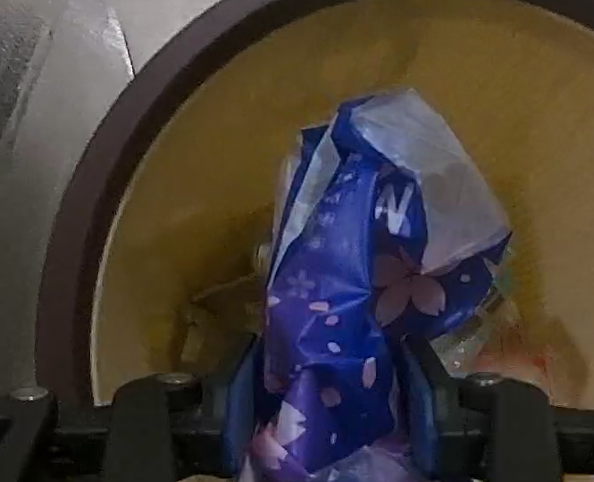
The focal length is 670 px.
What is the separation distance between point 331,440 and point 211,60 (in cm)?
9.7

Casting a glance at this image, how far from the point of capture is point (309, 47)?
0.196m

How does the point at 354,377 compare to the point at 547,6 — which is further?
the point at 547,6

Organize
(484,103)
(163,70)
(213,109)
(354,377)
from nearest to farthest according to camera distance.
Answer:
(354,377)
(163,70)
(213,109)
(484,103)

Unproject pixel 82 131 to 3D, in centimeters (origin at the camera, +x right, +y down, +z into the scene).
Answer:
(-15.0, -7.4, 44.5)

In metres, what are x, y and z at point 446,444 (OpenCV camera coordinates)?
(0.022, 0.031, 0.096)

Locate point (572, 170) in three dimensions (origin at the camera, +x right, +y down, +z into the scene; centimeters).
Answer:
(12.1, -3.0, 27.5)

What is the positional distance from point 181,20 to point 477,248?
618 millimetres

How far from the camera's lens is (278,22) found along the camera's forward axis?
0.169m

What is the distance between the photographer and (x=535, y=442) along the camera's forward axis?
0.080 meters

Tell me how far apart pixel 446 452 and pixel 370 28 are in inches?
5.81

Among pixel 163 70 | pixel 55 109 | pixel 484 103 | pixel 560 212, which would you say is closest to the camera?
pixel 163 70

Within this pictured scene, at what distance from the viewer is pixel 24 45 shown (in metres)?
0.304

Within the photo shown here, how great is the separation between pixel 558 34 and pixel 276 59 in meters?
0.103

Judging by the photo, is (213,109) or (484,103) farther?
(484,103)

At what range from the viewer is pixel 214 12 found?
158 millimetres

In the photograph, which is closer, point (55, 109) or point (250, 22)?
point (250, 22)

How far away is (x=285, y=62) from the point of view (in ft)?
0.635

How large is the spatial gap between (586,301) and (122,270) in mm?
233

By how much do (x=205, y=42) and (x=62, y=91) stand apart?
0.259 meters

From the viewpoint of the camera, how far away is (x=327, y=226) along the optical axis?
12.1 cm

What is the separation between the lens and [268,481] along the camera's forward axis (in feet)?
0.379

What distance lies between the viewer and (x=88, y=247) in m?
0.146
